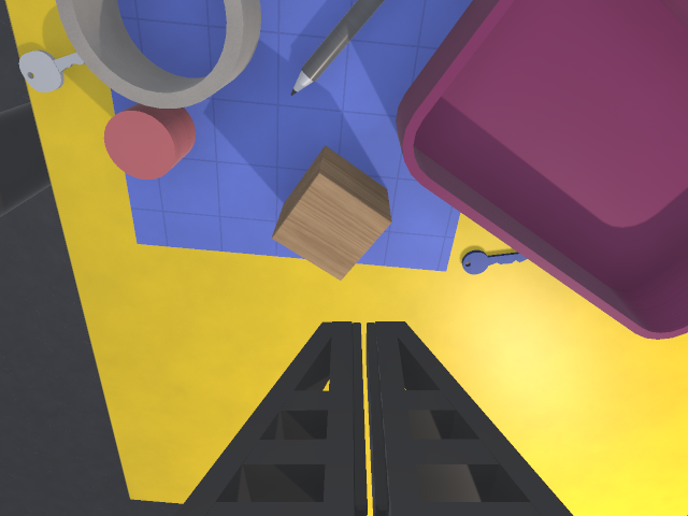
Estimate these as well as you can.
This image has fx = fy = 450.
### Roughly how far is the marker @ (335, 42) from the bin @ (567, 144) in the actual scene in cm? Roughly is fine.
16

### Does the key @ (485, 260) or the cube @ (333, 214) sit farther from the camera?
key

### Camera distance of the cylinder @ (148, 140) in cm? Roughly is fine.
27

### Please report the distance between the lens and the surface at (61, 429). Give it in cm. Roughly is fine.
183

